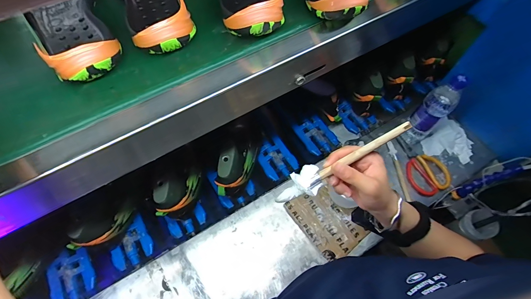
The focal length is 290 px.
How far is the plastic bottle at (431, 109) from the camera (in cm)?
73.1
